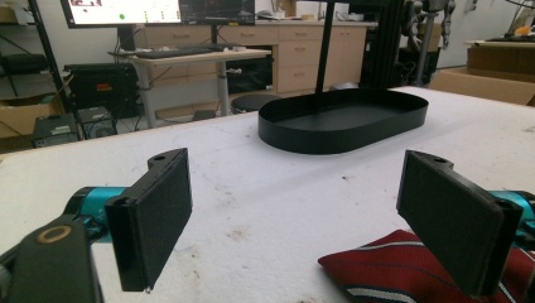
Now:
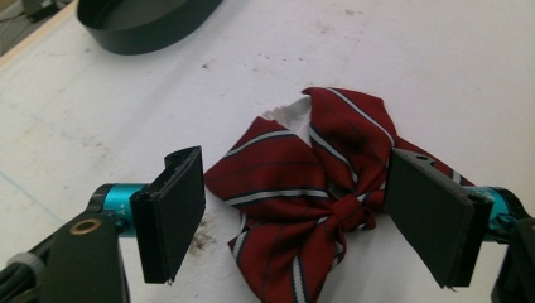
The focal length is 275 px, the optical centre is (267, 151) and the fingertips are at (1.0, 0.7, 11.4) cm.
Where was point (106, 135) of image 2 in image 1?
[237, 189]
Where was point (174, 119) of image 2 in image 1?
[303, 202]
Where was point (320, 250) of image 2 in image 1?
out of view
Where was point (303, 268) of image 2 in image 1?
out of view
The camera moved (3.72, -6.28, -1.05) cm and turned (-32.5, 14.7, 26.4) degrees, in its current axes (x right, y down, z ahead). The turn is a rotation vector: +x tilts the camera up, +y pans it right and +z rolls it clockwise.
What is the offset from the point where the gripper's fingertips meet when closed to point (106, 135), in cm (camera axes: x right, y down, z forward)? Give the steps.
Match in image 1: (237, 189)
Lens distortion: small
With the camera's turn undone = (237, 189) rotated by (32.5, -14.7, -26.4) degrees = (142, 58)
Parallax in y = 58 - 135 = -77 px
Pixels from centre = 58 - 151 = -93 px
Depth = (focal length * move down - pixels from centre * move ahead) / parallax = (275 * (-6.28) - (-93) * (-1.05)) / (-77) = (-1727 - 97.65) / (-77) = -1824.65 / (-77) = 23.7 cm
Right of the camera: about -14.0 cm
Down from the camera: about -1.4 cm
From the fingertips = (right, down, depth) - fingertips = (-14.0, -1.4, 23.7) - (1.0, 0.7, 11.4) = (-15.0, -2.1, 12.3) cm
Between the fingers? no
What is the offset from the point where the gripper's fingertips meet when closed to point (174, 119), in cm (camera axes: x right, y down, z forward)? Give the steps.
Match in image 1: (303, 202)
Lens distortion: small
With the camera's turn undone = (303, 202) rotated by (32.5, -14.7, -26.4) degrees = (215, 39)
Parallax in y = 39 - 119 = -80 px
Pixels from centre = 39 - 151 = -112 px
Depth = (focal length * move down - pixels from centre * move ahead) / parallax = (275 * (-6.28) - (-112) * (-1.05)) / (-80) = (-1727 - 117.6) / (-80) = -1844.6 / (-80) = 23.1 cm
Right of the camera = (x - centre x) * depth / focal length = (174 - 267) * 23.1 / 275 = -7.8 cm
Down from the camera = (y - centre y) * depth / focal length = (119 - 151) * 23.1 / 275 = -2.7 cm
From the fingertips = (right, down, depth) - fingertips = (-7.8, -2.7, 23.1) - (1.0, 0.7, 11.4) = (-8.8, -3.4, 11.7) cm
Between the fingers? no
